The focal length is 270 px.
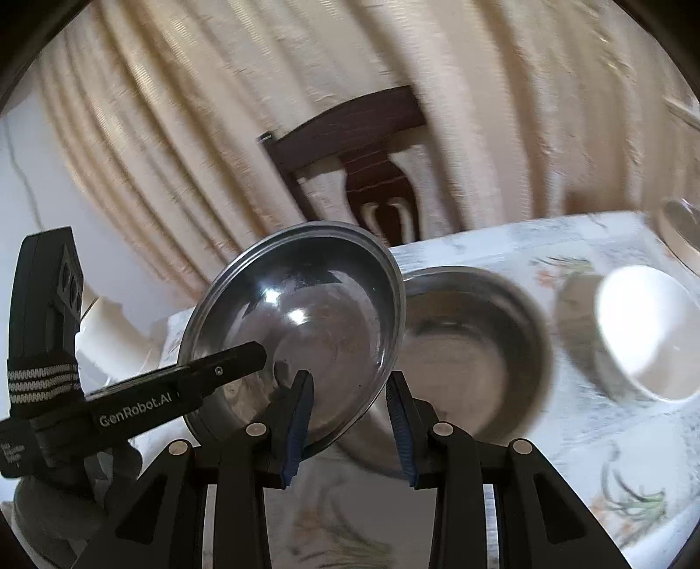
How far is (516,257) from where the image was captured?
250 mm

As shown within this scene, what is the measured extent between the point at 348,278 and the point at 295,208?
1.766ft

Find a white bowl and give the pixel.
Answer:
[647, 333]

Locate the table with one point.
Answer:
(612, 460)

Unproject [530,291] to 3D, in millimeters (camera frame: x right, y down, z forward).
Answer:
(169, -16, 215)

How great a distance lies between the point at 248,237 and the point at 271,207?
0.323 feet

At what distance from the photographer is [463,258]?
0.921 feet

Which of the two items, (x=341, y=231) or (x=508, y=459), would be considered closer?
(x=508, y=459)

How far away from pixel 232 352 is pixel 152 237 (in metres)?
0.82

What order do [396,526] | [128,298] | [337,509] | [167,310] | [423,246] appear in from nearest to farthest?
[396,526], [337,509], [423,246], [128,298], [167,310]

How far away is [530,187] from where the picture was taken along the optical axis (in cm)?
37.0

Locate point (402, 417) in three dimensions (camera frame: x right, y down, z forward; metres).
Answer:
(0.018, 0.040, 0.091)

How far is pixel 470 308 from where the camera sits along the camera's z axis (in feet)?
0.64

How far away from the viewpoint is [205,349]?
0.17 metres

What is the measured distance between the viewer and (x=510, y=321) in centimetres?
16.6

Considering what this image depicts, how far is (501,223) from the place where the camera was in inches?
17.28

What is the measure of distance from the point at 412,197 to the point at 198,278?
718 mm

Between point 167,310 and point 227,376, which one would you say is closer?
point 227,376

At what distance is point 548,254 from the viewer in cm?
23.1
